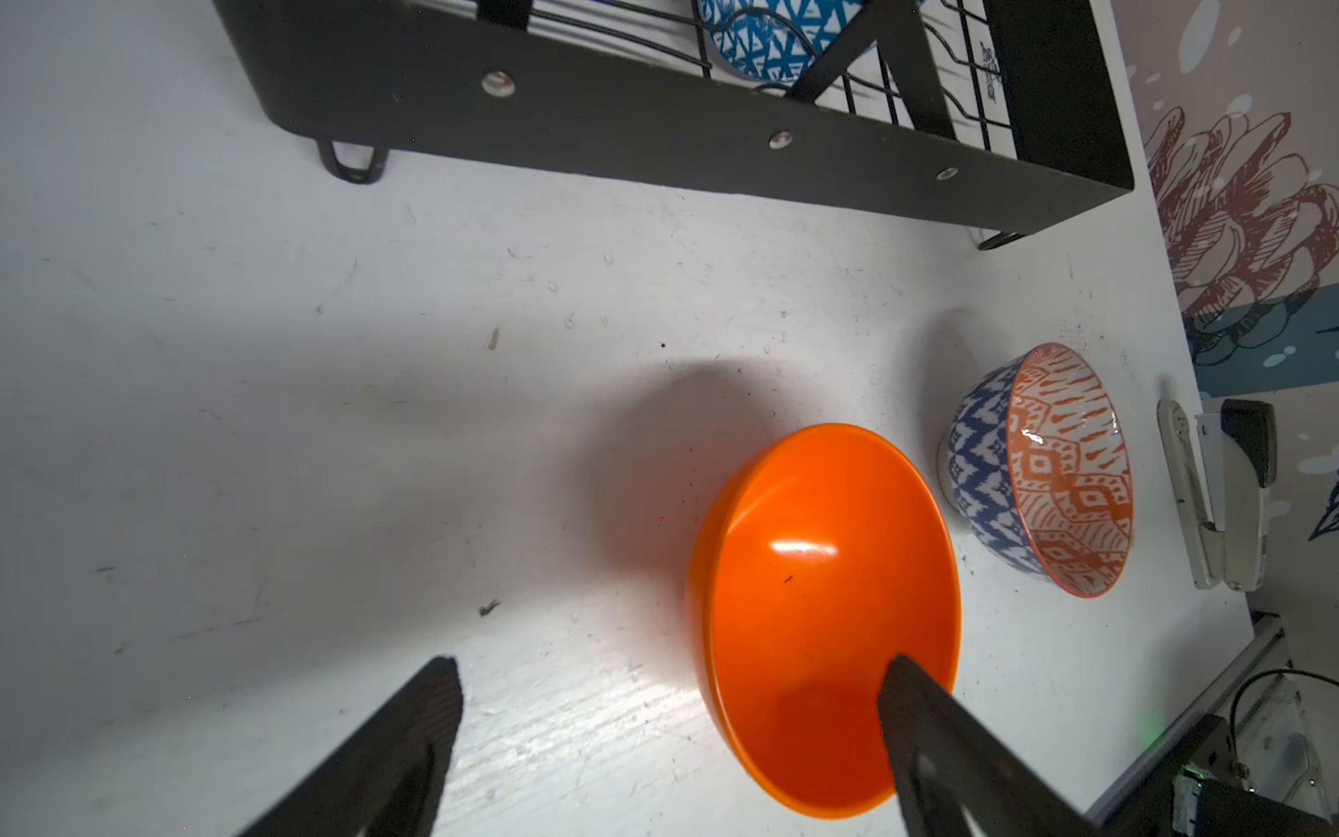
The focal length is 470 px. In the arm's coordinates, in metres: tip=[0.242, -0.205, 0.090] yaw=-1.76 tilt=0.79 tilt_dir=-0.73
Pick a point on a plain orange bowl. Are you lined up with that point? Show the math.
Plain orange bowl: pixel (825, 579)
Going straight down, the gripper lands at: (553, 604)
Error right in the image ≈ 0.114 m
Error up in the image ≈ 0.001 m
Image right, in the arm's axes = (cos(yaw), sin(yaw)) = (cos(-1.76), sin(-1.76)) = (-0.188, -0.982)
Image up, in the arm's axes = (-sin(yaw), cos(yaw)) = (0.982, -0.188)
Move = error right × image right + error up × image up = 0.114 × (-0.188, -0.982) + 0.001 × (0.982, -0.188) = (-0.020, -0.112) m
Target = tip + move = (0.242, -0.205) + (-0.020, -0.112) = (0.222, -0.317) m
Length of the move = √((-0.020)² + (-0.112)²) = 0.114 m
Lined up (within 0.02 m)? 0.114 ≥ 0.02, so no
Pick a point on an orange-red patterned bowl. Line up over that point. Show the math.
Orange-red patterned bowl: pixel (1050, 471)
Going straight down, the gripper lands at: (553, 604)
Error right in the image ≈ 0.286 m
Error up in the image ≈ 0.048 m
Image right, in the arm's axes = (cos(yaw), sin(yaw)) = (cos(-1.76), sin(-1.76)) = (-0.188, -0.982)
Image up, in the arm's axes = (-sin(yaw), cos(yaw)) = (0.982, -0.188)
Move = error right × image right + error up × image up = 0.286 × (-0.188, -0.982) + 0.048 × (0.982, -0.188) = (-0.007, -0.290) m
Target = tip + move = (0.242, -0.205) + (-0.007, -0.290) = (0.235, -0.495) m
Length of the move = √((-0.007)² + (-0.290)²) = 0.290 m
Already lined up (within 0.02 m)? 0.290 ≥ 0.02, so no
